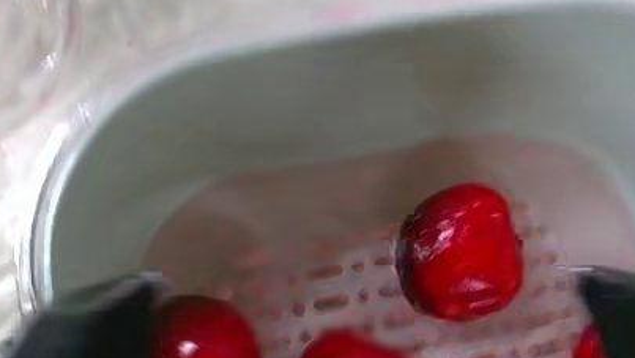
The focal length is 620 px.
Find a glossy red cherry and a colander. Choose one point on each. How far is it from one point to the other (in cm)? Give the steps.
Glossy red cherry: pixel (459, 246), depth ~ 14.4 cm
Colander: pixel (256, 175), depth ~ 16.1 cm
Offset across the image ~ 5.2 cm
Depth offset = 16.1 - 14.4 = 1.7 cm
Total distance = sqrt(offset across the image**2 + depth offset**2) = sqrt(5.2**2 + 1.7**2) = 5.5 cm
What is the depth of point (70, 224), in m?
0.106
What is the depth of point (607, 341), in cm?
9.2
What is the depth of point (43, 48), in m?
0.184
